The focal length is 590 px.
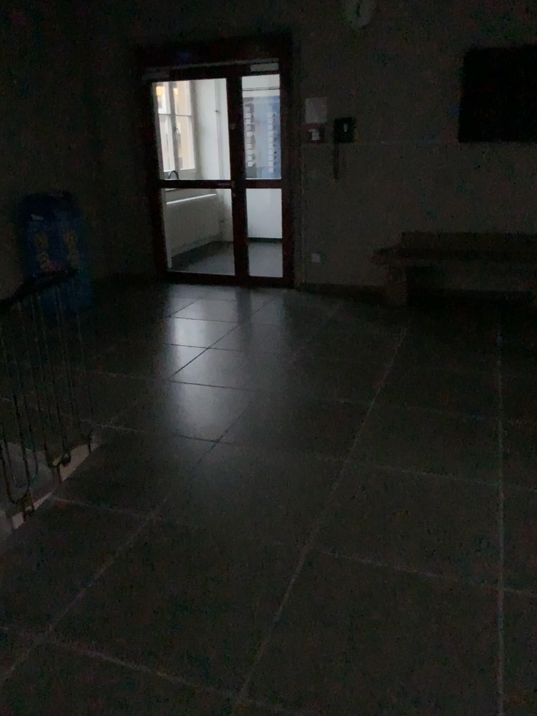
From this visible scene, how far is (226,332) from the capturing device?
4781 mm

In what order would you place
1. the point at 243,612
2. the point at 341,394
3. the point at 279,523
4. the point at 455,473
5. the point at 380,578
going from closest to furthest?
the point at 243,612, the point at 380,578, the point at 279,523, the point at 455,473, the point at 341,394

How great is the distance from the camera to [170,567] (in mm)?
2172

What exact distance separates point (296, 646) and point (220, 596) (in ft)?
1.09

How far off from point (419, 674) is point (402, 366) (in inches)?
96.7

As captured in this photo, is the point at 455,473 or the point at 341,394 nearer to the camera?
the point at 455,473

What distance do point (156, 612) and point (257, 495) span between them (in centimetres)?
75

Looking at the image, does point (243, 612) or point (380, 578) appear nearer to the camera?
point (243, 612)

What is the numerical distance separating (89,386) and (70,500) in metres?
1.32

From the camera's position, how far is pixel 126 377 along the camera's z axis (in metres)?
3.96

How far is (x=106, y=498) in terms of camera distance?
2.62m

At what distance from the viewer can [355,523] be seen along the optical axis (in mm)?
2387

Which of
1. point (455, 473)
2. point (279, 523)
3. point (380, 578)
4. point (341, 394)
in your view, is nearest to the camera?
point (380, 578)

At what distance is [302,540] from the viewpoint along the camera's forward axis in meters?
2.30

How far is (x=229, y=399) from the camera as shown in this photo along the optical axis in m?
3.57

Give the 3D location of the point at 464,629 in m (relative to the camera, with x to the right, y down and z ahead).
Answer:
(0.62, 0.88, 1.86)

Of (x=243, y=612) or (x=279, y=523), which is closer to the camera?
(x=243, y=612)

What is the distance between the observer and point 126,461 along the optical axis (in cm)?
292

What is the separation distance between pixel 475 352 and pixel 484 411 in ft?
3.16

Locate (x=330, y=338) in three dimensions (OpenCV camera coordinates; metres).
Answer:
(0.48, -0.09, 4.57)

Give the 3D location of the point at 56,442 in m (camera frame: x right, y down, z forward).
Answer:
(-1.11, 0.48, 3.12)

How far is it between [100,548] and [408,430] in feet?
5.40

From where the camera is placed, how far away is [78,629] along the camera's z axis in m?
1.90
